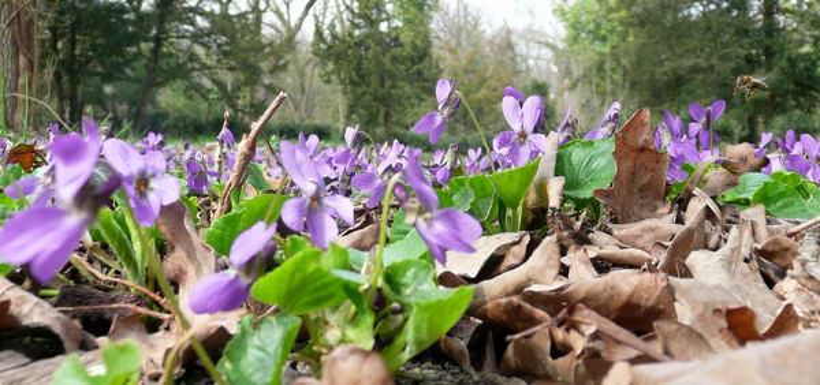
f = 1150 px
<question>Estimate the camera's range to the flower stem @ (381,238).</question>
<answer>About 22.8 cm.</answer>
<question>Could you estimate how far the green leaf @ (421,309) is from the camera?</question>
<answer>About 22.5 cm.</answer>
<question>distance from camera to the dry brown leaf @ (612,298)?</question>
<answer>About 25.4 cm.</answer>
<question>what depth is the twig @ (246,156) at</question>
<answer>About 33.1 cm.</answer>
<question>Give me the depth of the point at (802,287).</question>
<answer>About 29.1 cm.</answer>
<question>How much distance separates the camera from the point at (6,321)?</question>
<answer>About 26.8 cm.</answer>
